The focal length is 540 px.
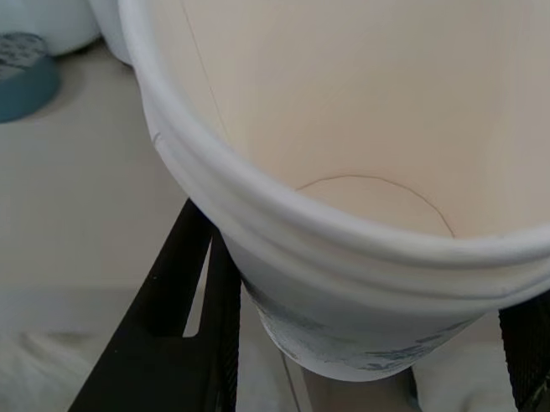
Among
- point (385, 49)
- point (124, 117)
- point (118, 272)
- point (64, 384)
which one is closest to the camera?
point (385, 49)

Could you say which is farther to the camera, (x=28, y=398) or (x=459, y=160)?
(x=28, y=398)

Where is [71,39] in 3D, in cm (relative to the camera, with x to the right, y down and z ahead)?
(-26.3, -21.7, 72.9)

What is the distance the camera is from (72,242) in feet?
1.71

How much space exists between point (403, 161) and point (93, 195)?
0.45 metres

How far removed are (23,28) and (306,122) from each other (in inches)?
26.31

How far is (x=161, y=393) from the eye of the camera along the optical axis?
79 mm

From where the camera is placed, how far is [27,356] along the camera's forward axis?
853mm

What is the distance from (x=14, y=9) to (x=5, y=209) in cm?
27.5

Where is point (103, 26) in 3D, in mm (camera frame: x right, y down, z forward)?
(-203, -216, 667)

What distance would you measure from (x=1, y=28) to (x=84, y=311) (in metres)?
0.40

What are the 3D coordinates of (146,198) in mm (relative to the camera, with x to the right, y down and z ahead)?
(-124, -8, 542)

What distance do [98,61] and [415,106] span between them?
2.141 feet

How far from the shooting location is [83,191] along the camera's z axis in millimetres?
563

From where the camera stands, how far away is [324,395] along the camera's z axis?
80.6 cm

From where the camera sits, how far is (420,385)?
756 millimetres

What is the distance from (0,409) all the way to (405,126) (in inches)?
38.96

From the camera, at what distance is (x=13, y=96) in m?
0.65

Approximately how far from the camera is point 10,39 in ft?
2.29

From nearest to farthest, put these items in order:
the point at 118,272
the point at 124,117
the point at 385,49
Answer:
the point at 385,49 < the point at 118,272 < the point at 124,117

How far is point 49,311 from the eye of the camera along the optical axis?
1.743 ft

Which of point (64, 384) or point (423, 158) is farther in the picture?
point (64, 384)

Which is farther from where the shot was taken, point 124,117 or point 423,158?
point 124,117
